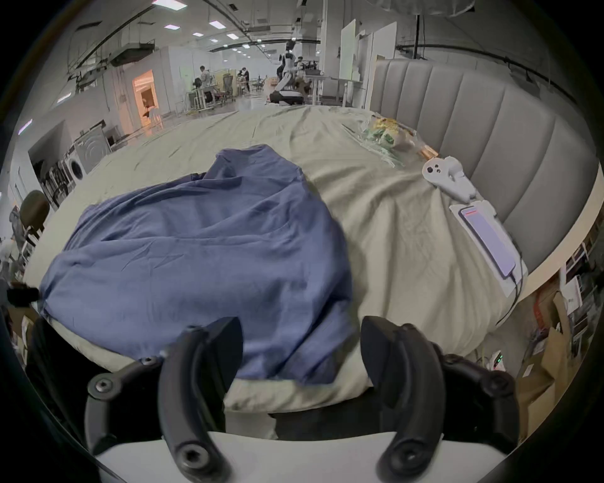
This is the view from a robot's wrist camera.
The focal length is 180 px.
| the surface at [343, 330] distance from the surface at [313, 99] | 448 centimeters |
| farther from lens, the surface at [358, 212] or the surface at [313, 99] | the surface at [313, 99] |
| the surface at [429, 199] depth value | 28 centimeters |
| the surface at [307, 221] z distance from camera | 21 centimeters |
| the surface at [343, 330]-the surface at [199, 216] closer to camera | the surface at [343, 330] |
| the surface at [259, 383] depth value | 12 centimeters |
